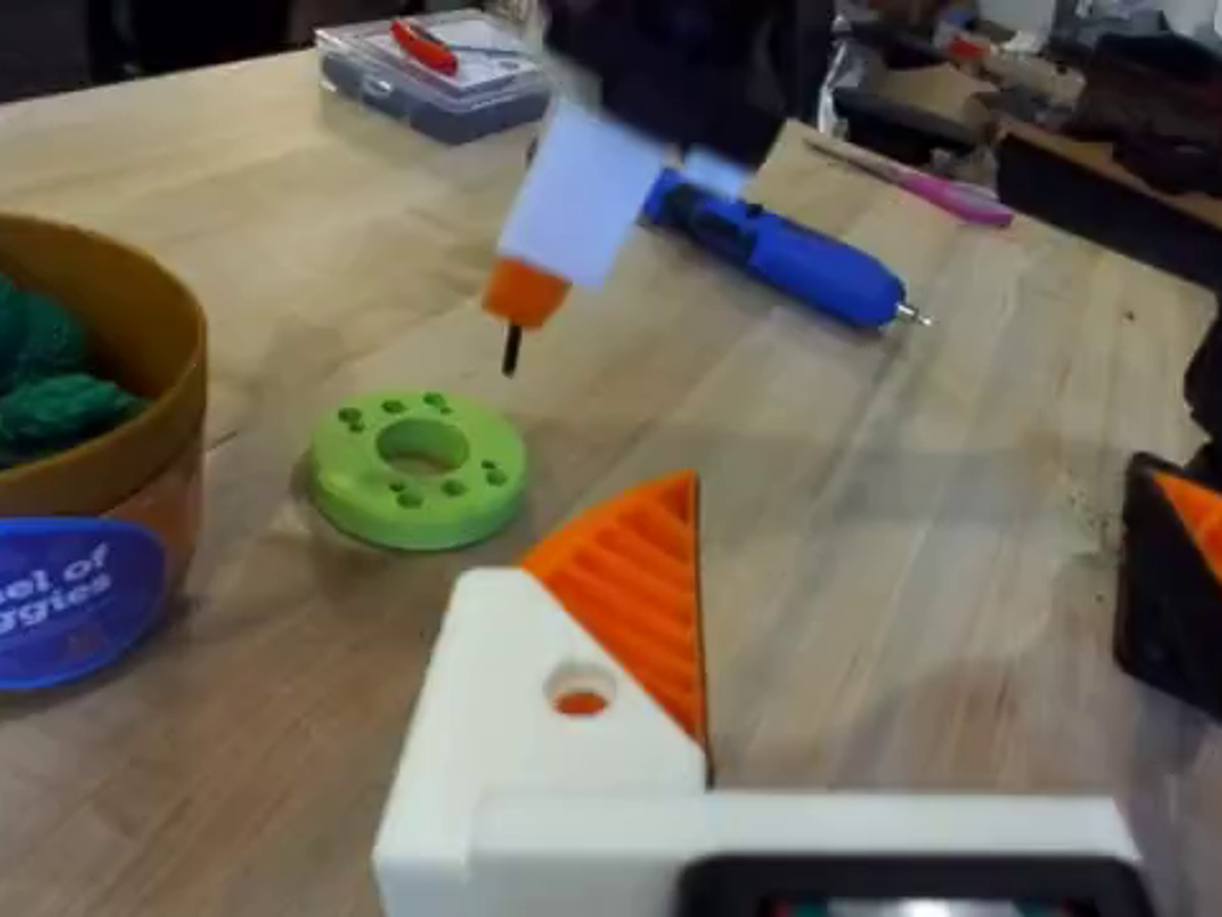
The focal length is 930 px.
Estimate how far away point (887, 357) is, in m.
0.606
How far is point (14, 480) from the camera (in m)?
0.221
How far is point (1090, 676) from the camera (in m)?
0.417
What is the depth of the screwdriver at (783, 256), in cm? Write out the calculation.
Actual size ~ 4.5 cm
Edges: (769, 286), (800, 224)
Size in the image = sqrt((800 - 769)**2 + (286 - 224)**2) = 69 px
Depth = focal length * actual size / size in the image = 930 * 4.5 / 69 = 60.7 cm
